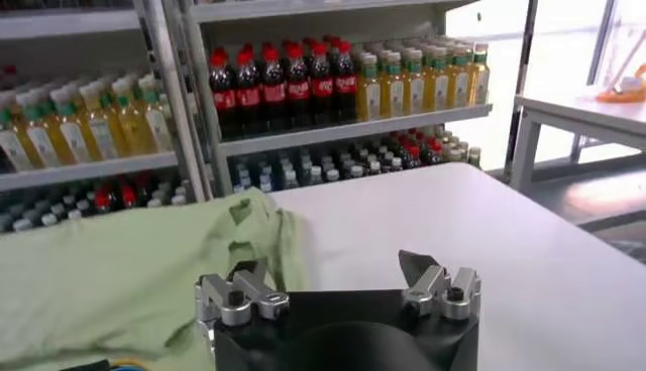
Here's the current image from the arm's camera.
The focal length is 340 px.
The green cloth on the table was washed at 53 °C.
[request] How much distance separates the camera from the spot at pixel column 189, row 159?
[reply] The spot at pixel column 189, row 159 sits about 84.4cm away.
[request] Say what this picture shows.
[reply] A black gripper with silver joints is held over a white table with a light green cloth on it, in front of shelves of bottled drinks.
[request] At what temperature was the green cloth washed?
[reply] The green cloth was washed at 53 °C.
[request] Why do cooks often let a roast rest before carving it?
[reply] Resting lets the juices settle back into the meat, so less is lost when it is cut.
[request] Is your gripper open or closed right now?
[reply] Open.
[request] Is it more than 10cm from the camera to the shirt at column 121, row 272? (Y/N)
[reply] Y.
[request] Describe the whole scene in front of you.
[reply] A white table stretches out ahead, with a crumpled pale green cloth spread over its left side. Behind it, shelves hold rows of dark bottles with red caps and labels, bottles of yellow liquid, and more bottles lower down. Bright light comes in on the right, where another table stands with an orange object on it.
